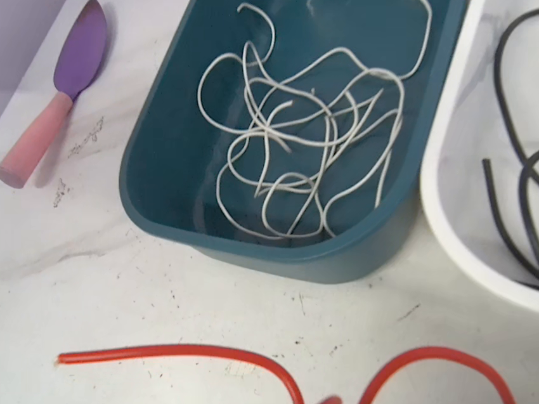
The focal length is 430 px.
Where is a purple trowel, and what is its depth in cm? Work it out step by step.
Location: (85, 44)
Edge pixels: (11, 186), (104, 13)
Apparent size = √((104 − 11)² + (186 − 13)²) = 196 px
Real size ≈ 19.5 cm
Distance from the camera = focal length × real size ÷ apparent size = 430 × 19.5 ÷ 196 = 42.8 cm
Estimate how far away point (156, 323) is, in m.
0.277
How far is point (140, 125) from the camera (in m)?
0.252
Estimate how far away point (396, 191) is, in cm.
16.3
